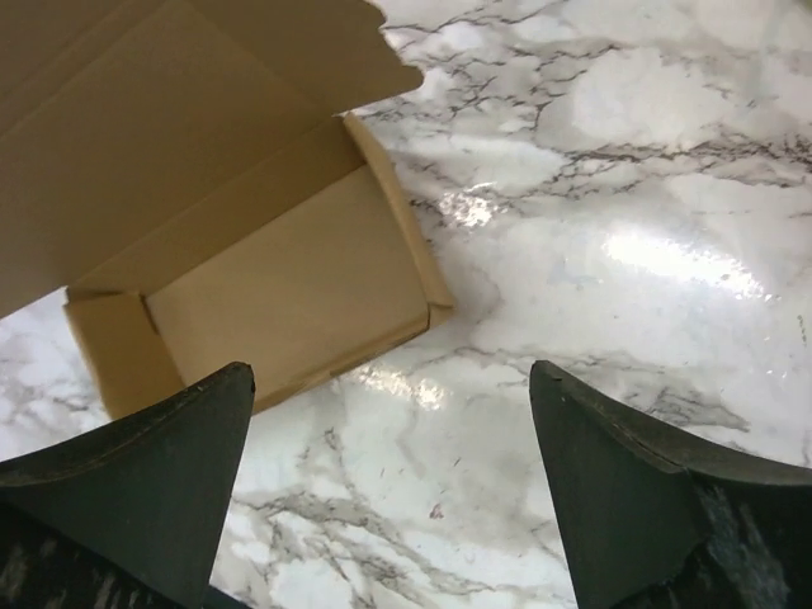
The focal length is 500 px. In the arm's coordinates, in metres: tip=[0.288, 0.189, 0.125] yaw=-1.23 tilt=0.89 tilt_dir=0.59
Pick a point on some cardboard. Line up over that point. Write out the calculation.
Cardboard: at (221, 221)
Where the gripper would land: (461, 340)
Gap right in the picture ~ -0.117 m
Gap up in the picture ~ 0.063 m
Picture right, in the arm's axes = (cos(yaw), sin(yaw)) = (cos(-1.23), sin(-1.23)) = (0.334, -0.942)
Picture up, in the arm's axes = (-sin(yaw), cos(yaw)) = (0.942, 0.334)
Move = gap right * picture right + gap up * picture up = -0.117 * (0.334, -0.942) + 0.063 * (0.942, 0.334) = (0.020, 0.131) m
Target = tip + move = (0.288, 0.189) + (0.020, 0.131) = (0.308, 0.320) m
Length of the move = sqrt(0.020**2 + 0.131**2) = 0.133 m
Lined up to begin with (within 0.02 m)? 0.133 >= 0.02, so no
